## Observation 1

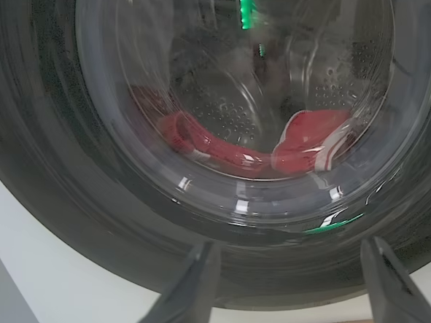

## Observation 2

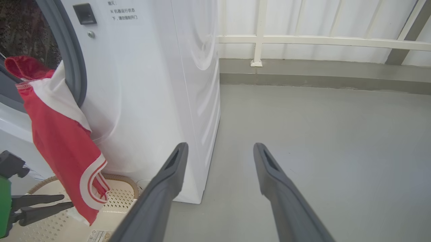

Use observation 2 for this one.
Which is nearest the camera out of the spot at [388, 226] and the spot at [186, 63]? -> The spot at [186, 63]
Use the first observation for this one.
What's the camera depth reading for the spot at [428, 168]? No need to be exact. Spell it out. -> Twenty-nine centimetres
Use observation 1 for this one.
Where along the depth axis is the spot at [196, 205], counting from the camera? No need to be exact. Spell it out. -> Thirty-six centimetres
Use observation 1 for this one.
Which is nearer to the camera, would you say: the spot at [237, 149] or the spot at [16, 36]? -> The spot at [16, 36]
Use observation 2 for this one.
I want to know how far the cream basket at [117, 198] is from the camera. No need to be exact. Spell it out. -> Forty-one centimetres
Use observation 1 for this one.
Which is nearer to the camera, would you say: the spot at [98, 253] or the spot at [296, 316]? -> The spot at [98, 253]
